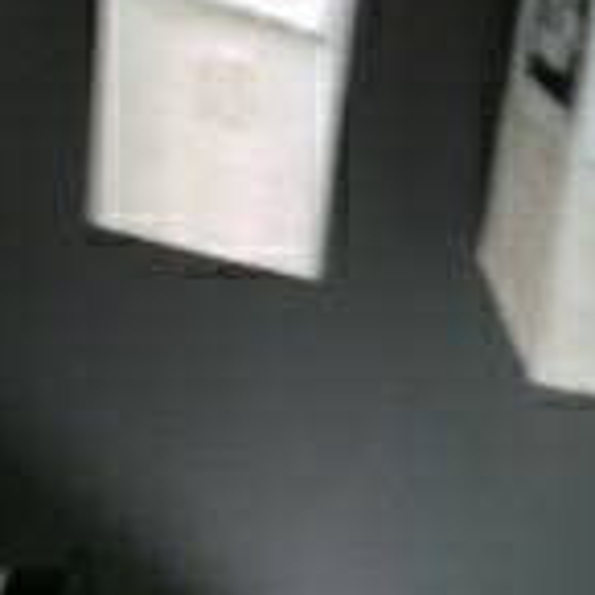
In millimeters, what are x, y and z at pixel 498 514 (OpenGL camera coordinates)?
(42, -25, -134)

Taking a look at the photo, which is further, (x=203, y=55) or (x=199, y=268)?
(x=199, y=268)

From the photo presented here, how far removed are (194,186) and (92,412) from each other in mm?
52

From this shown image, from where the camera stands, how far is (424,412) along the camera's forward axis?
12.8 centimetres

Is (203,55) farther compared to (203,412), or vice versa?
(203,412)

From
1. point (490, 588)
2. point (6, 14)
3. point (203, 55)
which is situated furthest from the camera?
point (490, 588)

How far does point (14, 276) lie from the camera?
4.79 inches

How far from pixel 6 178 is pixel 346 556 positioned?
0.253 ft

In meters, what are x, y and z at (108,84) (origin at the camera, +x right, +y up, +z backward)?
(-0.024, 0.015, -0.084)

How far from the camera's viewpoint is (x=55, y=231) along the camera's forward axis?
12.0cm

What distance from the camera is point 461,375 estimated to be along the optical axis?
0.127 m

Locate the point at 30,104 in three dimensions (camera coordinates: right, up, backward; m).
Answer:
(-0.047, 0.019, -0.115)

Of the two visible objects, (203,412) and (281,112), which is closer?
(281,112)

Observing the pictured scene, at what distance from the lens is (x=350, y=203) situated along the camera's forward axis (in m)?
0.119

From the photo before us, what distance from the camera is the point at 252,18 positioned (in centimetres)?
8.3

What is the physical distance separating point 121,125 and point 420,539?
0.081 meters

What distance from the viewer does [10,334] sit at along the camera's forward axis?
12.4 centimetres

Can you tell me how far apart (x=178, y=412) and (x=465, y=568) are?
0.205ft

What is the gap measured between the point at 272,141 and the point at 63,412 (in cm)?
6.4

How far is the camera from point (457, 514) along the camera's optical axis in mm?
133

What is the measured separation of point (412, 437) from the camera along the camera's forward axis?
0.425 ft

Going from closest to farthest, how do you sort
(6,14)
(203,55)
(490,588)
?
1. (203,55)
2. (6,14)
3. (490,588)
